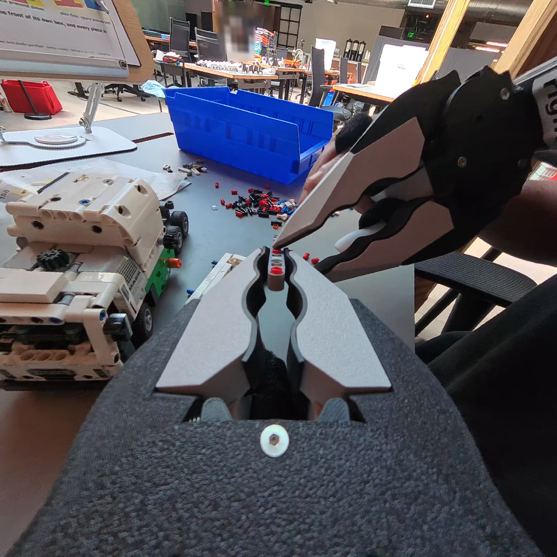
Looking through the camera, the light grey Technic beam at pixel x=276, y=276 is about 111 millimeters away.
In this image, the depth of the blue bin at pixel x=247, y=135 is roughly 418 millimeters.
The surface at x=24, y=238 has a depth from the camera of 149 millimeters.
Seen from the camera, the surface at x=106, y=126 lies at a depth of 549 millimeters.
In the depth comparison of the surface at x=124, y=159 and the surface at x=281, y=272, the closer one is the surface at x=281, y=272.
